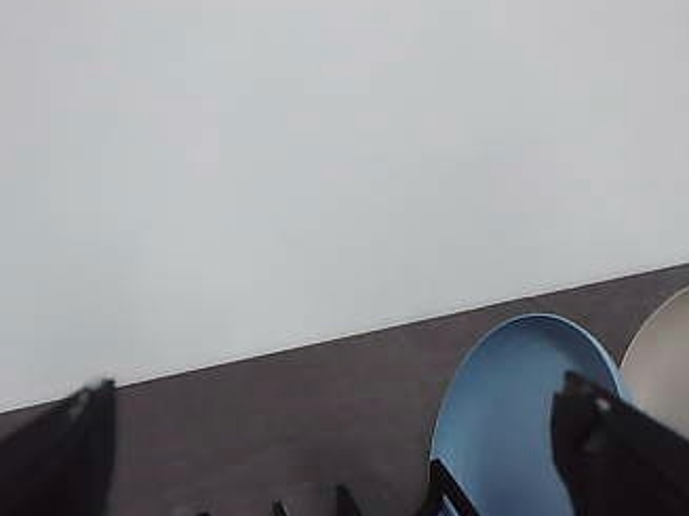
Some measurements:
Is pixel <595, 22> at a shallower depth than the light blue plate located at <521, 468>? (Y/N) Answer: N
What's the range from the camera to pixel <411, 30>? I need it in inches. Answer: 34.4 in
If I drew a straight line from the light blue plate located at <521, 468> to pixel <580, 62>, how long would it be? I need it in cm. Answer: 44.3 cm
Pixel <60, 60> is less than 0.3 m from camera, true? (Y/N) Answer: N
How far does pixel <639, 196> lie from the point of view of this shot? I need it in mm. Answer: 1031 mm
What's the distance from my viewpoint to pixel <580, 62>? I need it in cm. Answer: 93.9 cm
